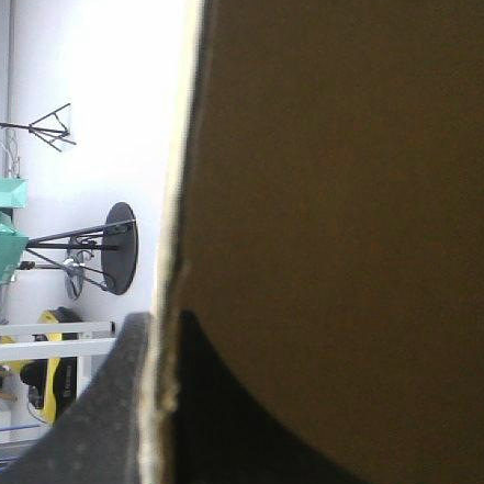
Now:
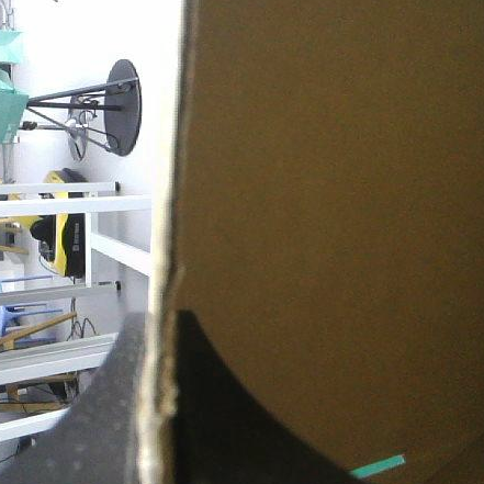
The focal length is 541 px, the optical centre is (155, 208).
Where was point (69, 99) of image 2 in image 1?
[68, 240]
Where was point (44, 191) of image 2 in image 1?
[37, 332]
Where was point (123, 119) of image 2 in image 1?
[120, 258]
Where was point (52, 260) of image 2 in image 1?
[40, 408]
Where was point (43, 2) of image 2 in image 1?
[48, 152]
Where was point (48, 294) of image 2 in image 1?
hidden
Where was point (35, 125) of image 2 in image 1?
[33, 265]
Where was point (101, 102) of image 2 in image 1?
[99, 242]
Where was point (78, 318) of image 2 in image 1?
hidden
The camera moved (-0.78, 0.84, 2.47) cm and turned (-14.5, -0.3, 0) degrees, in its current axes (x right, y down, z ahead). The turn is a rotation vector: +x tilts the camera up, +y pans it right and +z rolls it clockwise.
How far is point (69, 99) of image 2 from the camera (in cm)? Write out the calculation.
Same point in image 1: (68, 240)
Lens distortion: small
Without the rotation = (68, 240) rotated by (14.5, 0.3, 0) degrees = (69, 102)
Parallax in y = 102 - 99 = 3 px, too small to triangulate
Depth ≈ 295.3 cm
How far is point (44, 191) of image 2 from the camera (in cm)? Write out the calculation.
Same point in image 1: (37, 332)
Lens distortion: small
Without the rotation = (37, 332) rotated by (14.5, 0.3, 0) degrees = (43, 193)
Parallax in y = 193 - 191 = 2 px, too small to triangulate
Depth ≈ 282.3 cm
